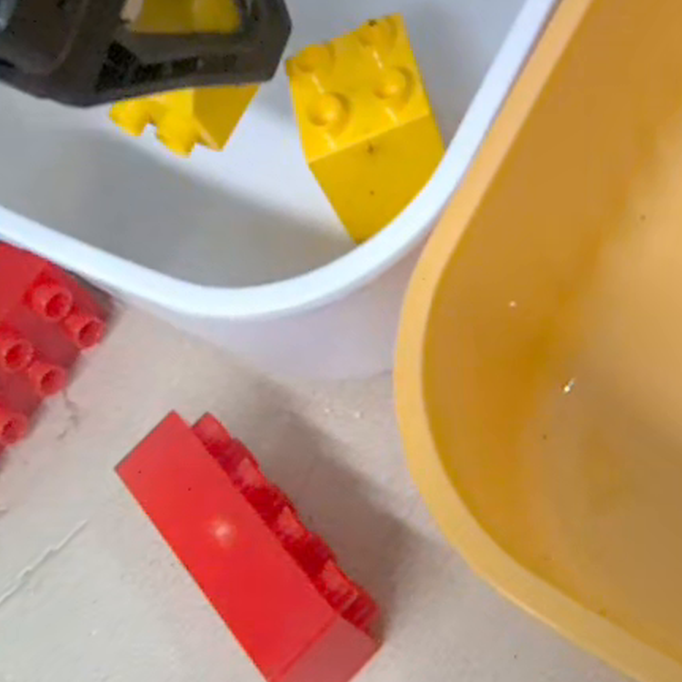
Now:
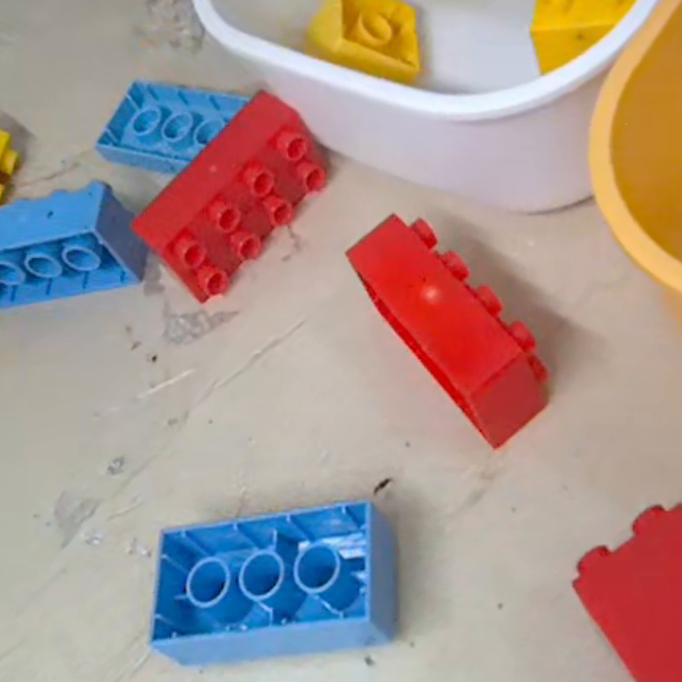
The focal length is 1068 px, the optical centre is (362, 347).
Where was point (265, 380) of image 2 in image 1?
[40, 607]
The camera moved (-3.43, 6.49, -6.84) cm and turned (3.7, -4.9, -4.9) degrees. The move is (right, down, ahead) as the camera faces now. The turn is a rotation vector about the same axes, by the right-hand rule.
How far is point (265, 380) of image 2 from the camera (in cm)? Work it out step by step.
Match in image 1: (40, 607)
Lens distortion: small, but non-square pixels can throw off triangulation
Depth ≈ 34.9 cm
